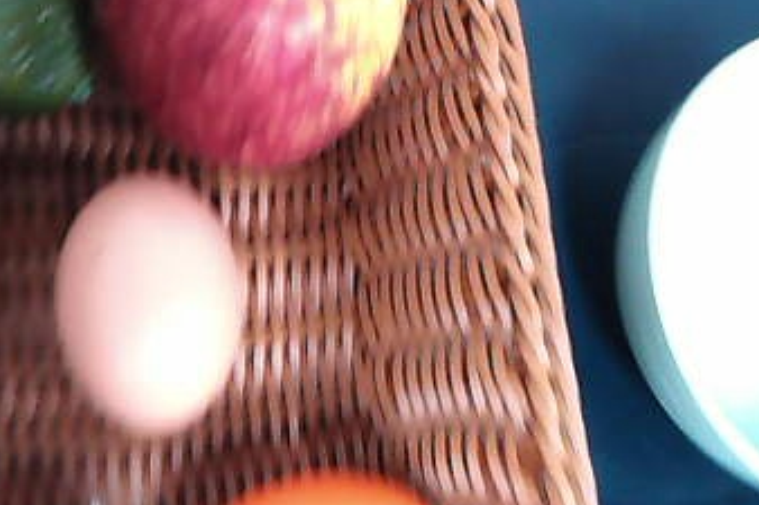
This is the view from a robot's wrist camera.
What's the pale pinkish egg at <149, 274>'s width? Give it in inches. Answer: Somewhere near 1.7 inches.
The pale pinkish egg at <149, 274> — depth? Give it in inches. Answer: Depth: 9.1 inches.
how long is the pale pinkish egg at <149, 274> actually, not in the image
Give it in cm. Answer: 6.1 centimetres, roughly.
